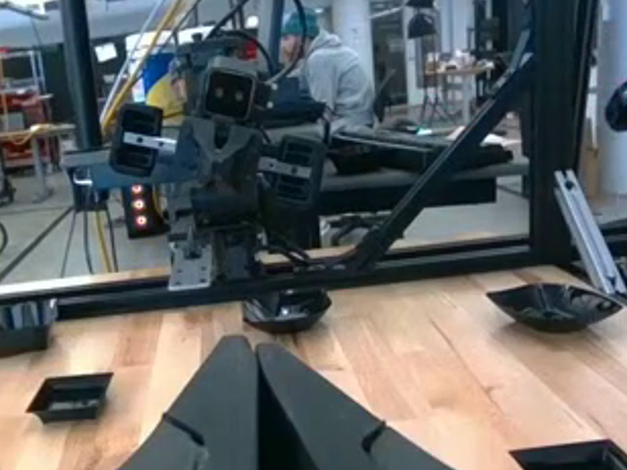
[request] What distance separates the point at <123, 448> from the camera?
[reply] approximately 37.9 centimetres
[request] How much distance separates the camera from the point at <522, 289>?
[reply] approximately 53.5 centimetres
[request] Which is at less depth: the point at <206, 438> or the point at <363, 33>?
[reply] the point at <206, 438>
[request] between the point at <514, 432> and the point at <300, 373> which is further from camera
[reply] the point at <514, 432>
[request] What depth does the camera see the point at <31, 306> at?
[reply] approximately 55.1 centimetres
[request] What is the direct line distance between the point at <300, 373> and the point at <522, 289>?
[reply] approximately 47.1 centimetres
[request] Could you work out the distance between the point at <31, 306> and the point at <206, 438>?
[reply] approximately 54.0 centimetres
